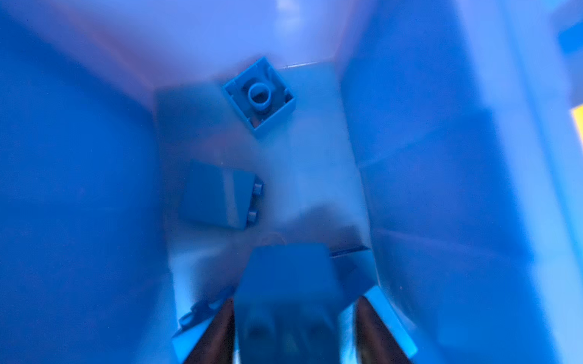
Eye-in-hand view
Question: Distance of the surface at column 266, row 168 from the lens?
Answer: About 0.166 metres.

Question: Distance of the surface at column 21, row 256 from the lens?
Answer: About 0.077 metres.

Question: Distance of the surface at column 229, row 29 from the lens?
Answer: About 0.122 metres.

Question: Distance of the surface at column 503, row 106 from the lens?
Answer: About 0.062 metres.

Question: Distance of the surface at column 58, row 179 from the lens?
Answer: About 0.092 metres.

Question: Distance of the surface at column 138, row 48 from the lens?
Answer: About 0.123 metres.

